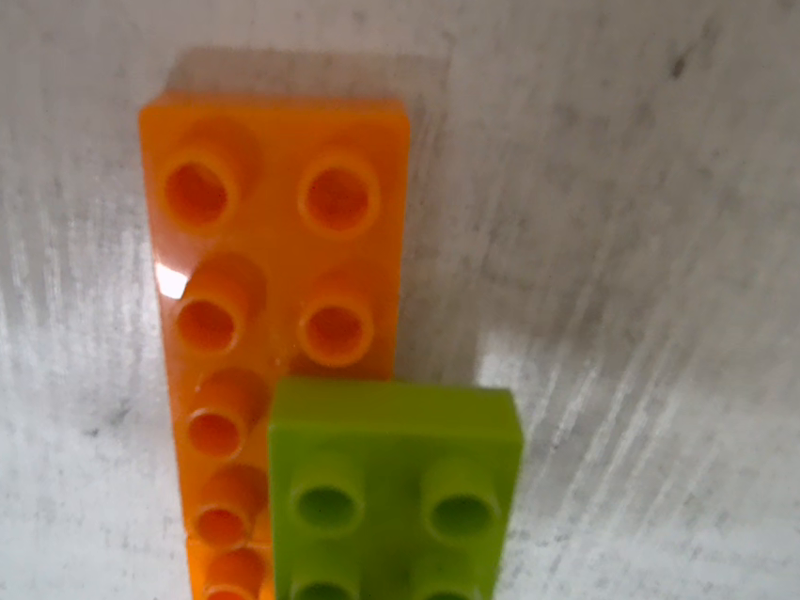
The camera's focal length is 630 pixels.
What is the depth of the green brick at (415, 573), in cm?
8.8
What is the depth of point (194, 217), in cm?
7.6
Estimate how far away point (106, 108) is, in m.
0.085
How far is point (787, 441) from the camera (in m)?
0.106
